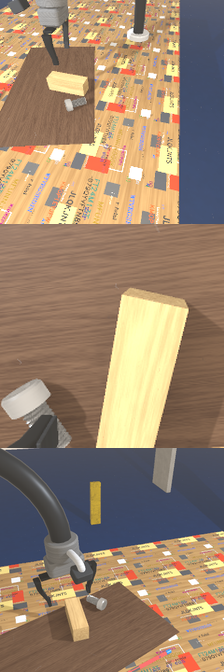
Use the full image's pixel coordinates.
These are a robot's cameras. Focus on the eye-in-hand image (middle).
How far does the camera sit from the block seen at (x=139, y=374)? 17.2 centimeters
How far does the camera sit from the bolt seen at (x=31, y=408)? 20.3 centimeters
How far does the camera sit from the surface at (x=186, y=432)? 22.0 centimeters
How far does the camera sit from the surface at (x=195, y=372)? 20.7 centimeters
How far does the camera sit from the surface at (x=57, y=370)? 22.5 centimeters
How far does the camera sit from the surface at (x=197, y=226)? 18.4 centimeters
